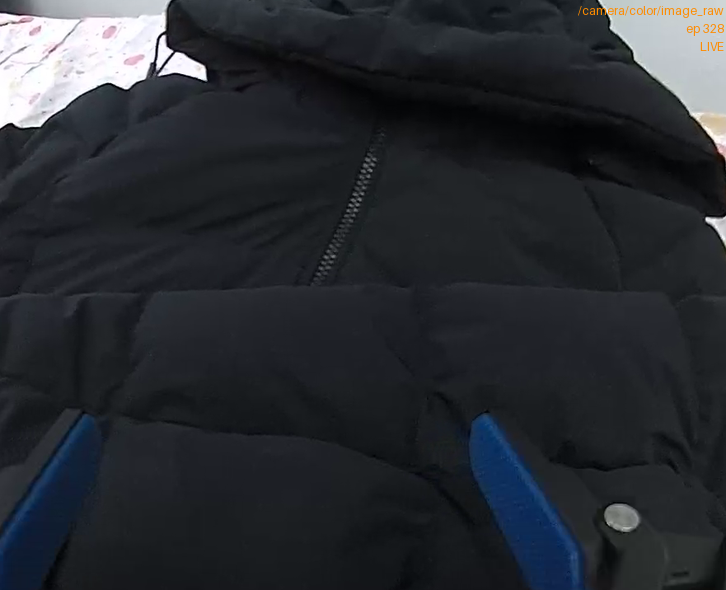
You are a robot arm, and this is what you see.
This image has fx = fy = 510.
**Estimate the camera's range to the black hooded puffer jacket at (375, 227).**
25.8 centimeters

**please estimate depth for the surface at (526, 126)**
25.8 centimeters

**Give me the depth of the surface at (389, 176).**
26.4 centimeters

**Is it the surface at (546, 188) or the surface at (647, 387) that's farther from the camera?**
the surface at (546, 188)

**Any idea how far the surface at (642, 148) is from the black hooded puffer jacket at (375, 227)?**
15.7 centimeters

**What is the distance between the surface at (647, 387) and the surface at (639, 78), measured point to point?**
16.9 centimeters

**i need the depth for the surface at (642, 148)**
24.3 centimeters

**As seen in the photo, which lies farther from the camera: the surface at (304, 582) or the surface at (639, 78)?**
the surface at (639, 78)

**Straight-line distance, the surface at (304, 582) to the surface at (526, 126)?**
24.0 centimeters

